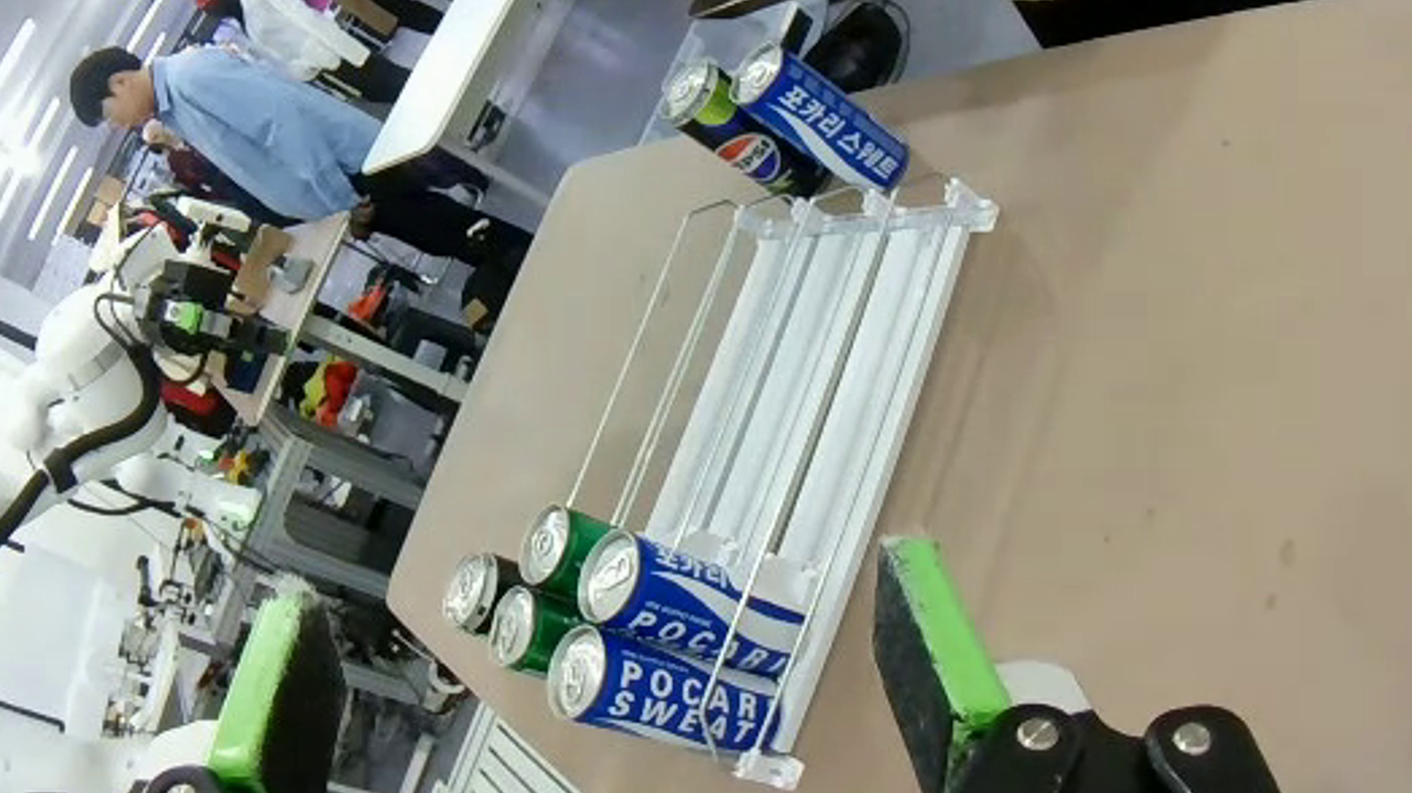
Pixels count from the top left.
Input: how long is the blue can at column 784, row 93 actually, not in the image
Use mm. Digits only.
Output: 137
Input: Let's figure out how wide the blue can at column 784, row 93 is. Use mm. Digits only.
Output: 47
